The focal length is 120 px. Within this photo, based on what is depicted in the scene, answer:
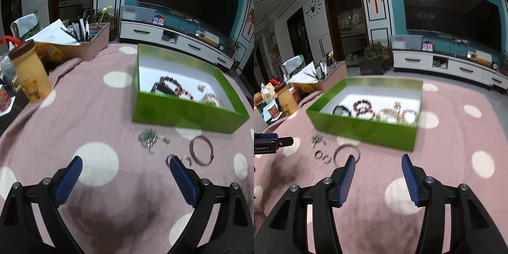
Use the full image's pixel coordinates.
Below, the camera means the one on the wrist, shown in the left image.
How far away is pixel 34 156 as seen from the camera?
0.16m

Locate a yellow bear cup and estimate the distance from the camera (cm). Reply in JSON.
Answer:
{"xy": [29, 74], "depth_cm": 16.6}

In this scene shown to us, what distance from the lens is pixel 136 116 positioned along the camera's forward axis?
20.1cm

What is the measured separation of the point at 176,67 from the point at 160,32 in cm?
154.3

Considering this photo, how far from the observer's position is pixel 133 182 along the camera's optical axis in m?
0.16

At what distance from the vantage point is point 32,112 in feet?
0.64

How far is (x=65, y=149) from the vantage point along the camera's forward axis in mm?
176

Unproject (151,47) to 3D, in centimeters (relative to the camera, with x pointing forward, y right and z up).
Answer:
(26.7, 6.7, 21.3)

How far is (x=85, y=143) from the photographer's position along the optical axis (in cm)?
18.7

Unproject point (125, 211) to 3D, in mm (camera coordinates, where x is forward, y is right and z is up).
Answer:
(138, -1, -118)

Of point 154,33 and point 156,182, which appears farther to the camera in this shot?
point 154,33

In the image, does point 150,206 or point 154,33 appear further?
point 154,33

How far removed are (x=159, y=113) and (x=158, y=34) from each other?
175.9 centimetres

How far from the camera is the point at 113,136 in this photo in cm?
20.0

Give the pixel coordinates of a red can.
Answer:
[0,97]

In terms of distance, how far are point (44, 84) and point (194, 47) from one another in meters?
2.02

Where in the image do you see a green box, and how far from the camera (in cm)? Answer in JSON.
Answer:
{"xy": [184, 111], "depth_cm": 17.8}

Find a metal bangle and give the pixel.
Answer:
(201, 150)

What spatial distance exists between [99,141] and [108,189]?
77 mm

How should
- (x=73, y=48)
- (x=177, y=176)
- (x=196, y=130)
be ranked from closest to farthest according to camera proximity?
(x=177, y=176), (x=196, y=130), (x=73, y=48)

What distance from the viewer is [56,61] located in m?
0.29
